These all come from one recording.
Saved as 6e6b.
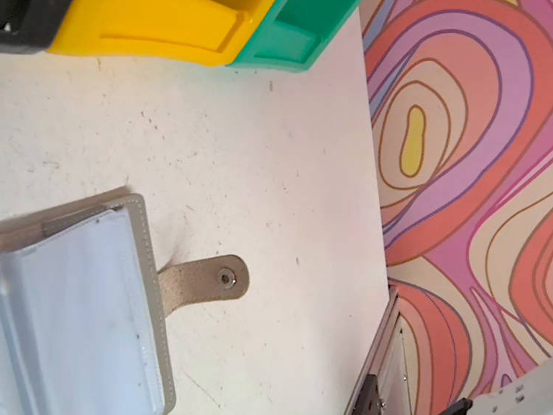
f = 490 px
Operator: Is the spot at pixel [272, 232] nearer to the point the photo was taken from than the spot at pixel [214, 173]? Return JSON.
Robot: {"result": false}
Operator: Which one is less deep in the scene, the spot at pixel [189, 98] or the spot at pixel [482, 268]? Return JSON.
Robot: {"result": "spot at pixel [189, 98]"}
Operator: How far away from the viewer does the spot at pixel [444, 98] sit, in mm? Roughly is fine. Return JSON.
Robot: {"result_mm": 698}
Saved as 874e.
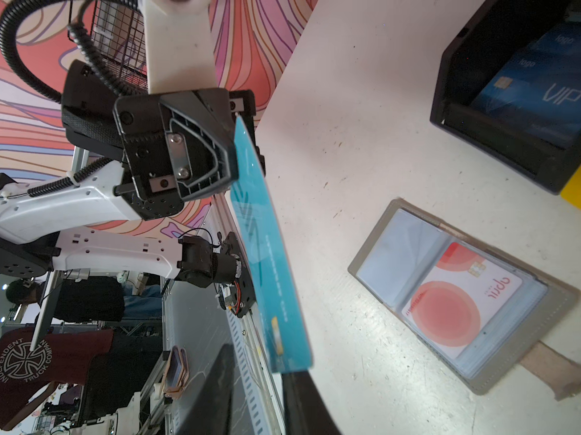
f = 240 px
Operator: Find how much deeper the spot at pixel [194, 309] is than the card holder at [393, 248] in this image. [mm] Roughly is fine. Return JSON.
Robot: {"result_mm": 404}
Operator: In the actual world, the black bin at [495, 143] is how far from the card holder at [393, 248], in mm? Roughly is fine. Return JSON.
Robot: {"result_mm": 127}
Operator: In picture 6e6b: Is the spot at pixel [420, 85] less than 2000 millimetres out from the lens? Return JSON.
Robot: {"result": true}
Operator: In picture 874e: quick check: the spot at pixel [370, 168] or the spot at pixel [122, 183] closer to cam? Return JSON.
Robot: {"result": "spot at pixel [122, 183]"}
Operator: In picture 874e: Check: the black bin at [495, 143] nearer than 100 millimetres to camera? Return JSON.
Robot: {"result": false}
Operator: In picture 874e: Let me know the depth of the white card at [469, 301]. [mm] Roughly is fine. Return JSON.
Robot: {"result_mm": 240}
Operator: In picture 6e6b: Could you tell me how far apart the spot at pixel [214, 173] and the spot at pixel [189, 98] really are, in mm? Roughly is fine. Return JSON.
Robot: {"result_mm": 46}
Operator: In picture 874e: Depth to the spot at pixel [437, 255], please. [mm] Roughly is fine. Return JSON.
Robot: {"result_mm": 266}
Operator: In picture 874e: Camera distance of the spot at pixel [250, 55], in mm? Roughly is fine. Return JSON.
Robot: {"result_mm": 604}
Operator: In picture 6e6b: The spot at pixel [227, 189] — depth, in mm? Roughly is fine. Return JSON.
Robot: {"result_mm": 315}
